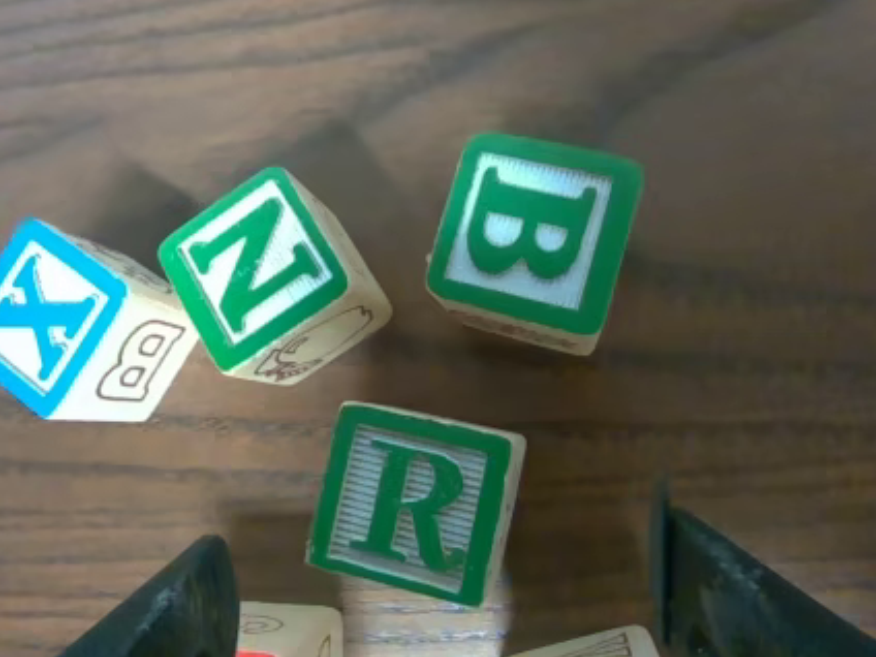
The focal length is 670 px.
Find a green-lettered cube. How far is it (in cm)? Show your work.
Position in the image: (542, 199)
Edge pixels: (444, 214), (620, 262)
Size in the image = √((620 - 444)² + (262 - 214)²) = 182 px
Actual size ≈ 3.0 cm
Distance from the camera = focal length · actual size / size in the image = 670 · 3.0 / 182 = 11.0 cm
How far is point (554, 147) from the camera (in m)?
0.11
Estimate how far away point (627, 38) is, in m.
0.14
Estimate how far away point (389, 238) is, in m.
0.15
